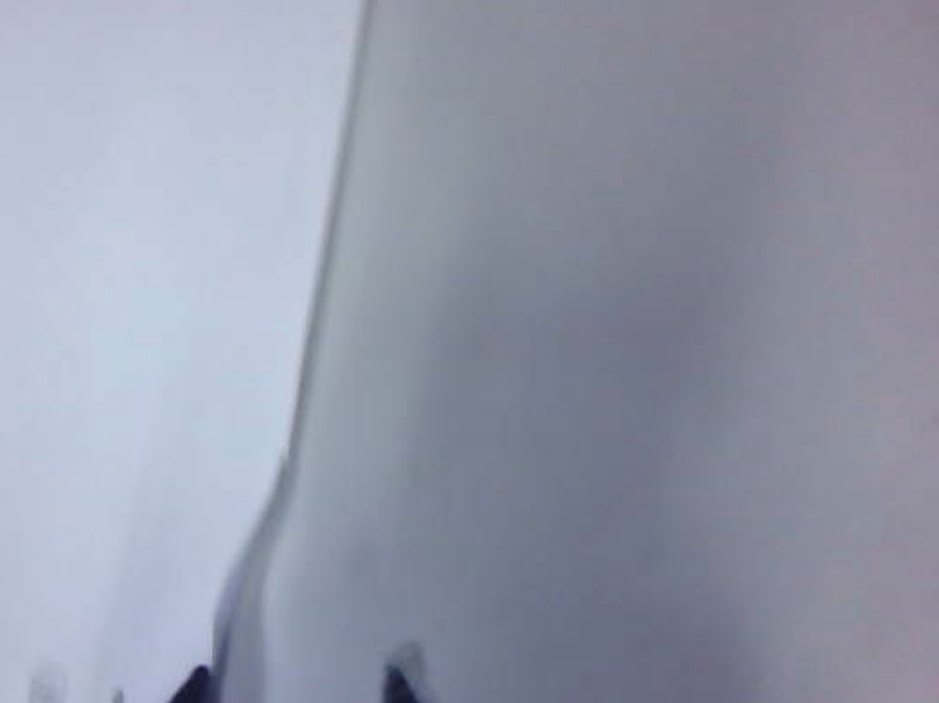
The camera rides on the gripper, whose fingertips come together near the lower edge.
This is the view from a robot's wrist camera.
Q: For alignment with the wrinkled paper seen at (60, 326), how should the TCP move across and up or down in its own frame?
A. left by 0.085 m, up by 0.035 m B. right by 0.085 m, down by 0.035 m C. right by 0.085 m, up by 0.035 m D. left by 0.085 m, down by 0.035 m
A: D
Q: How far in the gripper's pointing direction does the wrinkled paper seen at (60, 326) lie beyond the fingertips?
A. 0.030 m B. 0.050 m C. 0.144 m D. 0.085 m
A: C
